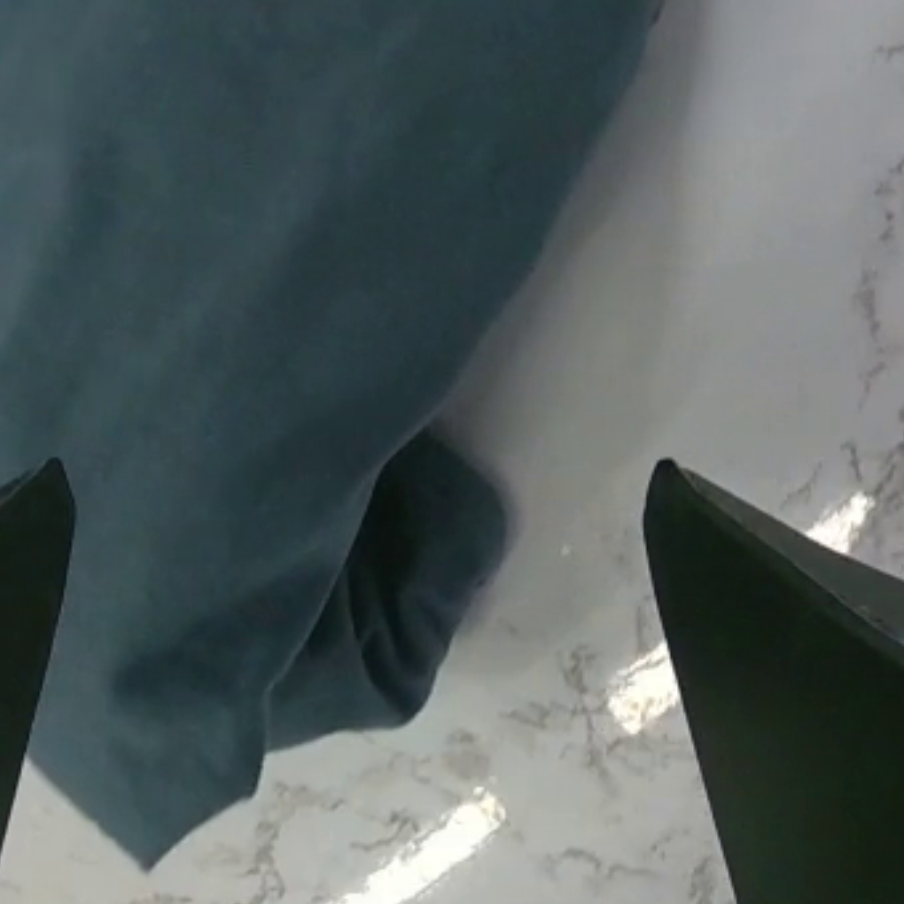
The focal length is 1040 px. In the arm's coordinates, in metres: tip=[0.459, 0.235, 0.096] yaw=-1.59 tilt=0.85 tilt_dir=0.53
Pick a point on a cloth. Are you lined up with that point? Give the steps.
Cloth: pixel (208, 38)
Spot straight below the gripper: (556, 392)
Error right in the picture ≈ -0.054 m
Error up in the picture ≈ 0.071 m
Picture right, in the arm's axes = (cos(yaw), sin(yaw)) = (cos(-1.59), sin(-1.59)) = (-0.019, -1.000)
Picture up, in the arm's axes = (-sin(yaw), cos(yaw)) = (1.000, -0.019)
Move = error right * picture right + error up * picture up = -0.054 * (-0.019, -1.000) + 0.071 * (1.000, -0.019) = (0.072, 0.053) m
Goal = tip + move = (0.459, 0.235) + (0.072, 0.053) = (0.531, 0.288) m
Length of the move = sqrt(0.072^2 + 0.053^2) = 0.089 m
Lined up (within 0.02 m)? 0.089 >= 0.02, so no
